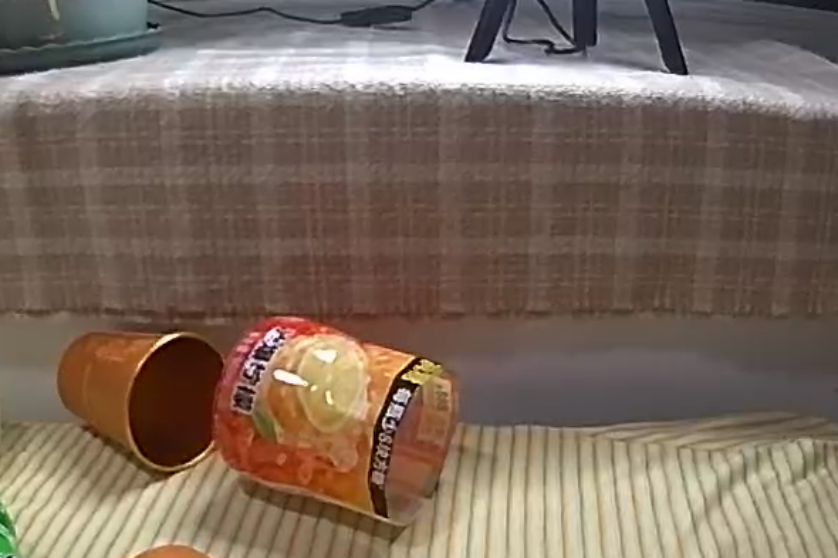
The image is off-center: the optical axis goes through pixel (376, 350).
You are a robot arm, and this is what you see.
pos of the red-orange printed cup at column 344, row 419 relative to cam, x forward, y left, z up, in inches Answer: (14.8, 0.3, -1.3)
